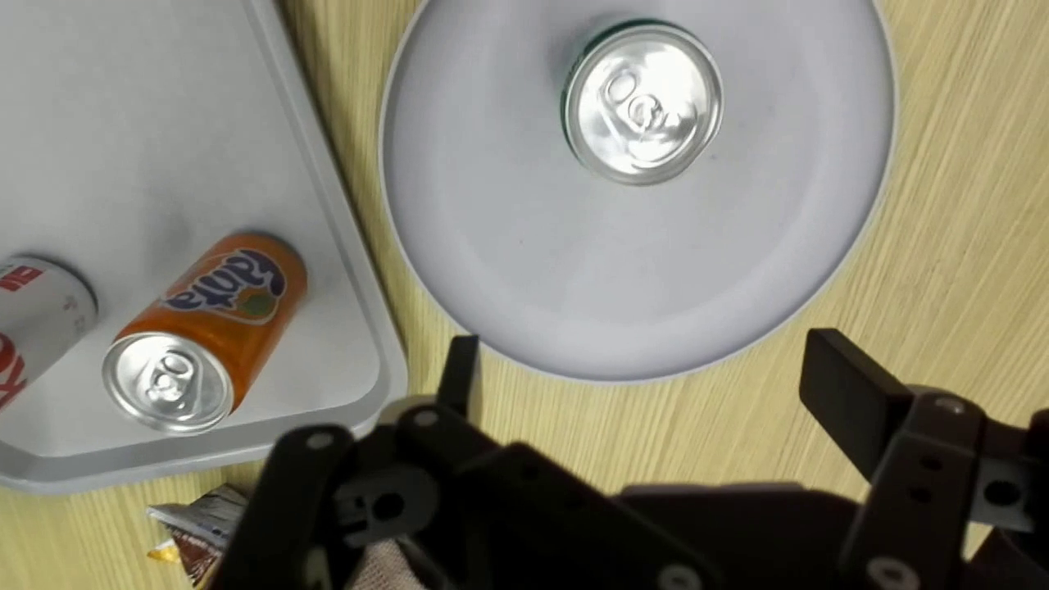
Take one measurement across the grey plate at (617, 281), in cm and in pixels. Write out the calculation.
True span ≈ 26.5 cm
Opposite edges: (384, 190), (879, 190)
Span in pixels = 879 - 384 = 495 px
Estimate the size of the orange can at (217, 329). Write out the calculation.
True span ≈ 11.3 cm
Opposite edges: (132, 415), (296, 252)
Span in pixels = sqrt((296 - 132)^2 + (415 - 252)^2) = 231 px
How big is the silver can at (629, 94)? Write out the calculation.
True span ≈ 5.4 cm
Opposite edges: (577, 60), (706, 145)
Span in pixels = sqrt((706 - 577)^2 + (145 - 60)^2) = 154 px
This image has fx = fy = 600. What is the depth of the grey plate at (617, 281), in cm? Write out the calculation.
Depth = focal length * true span / span in pixels = 600 * 26.5 / 495 = 32.1 cm
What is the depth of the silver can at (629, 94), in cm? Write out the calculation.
Depth = focal length * true span / span in pixels = 600 * 5.4 / 154 = 21.0 cm
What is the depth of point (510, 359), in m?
0.36
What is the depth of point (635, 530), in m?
0.08
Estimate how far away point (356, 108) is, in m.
0.31
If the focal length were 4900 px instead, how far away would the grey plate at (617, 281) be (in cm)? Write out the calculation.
Depth = focal length * true span / span in pixels = 4900 * 26.5 / 495 = 262.3 cm
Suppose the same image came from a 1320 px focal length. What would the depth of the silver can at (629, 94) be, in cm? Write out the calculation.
Depth = focal length * true span / span in pixels = 1320 * 5.4 / 154 = 46.3 cm
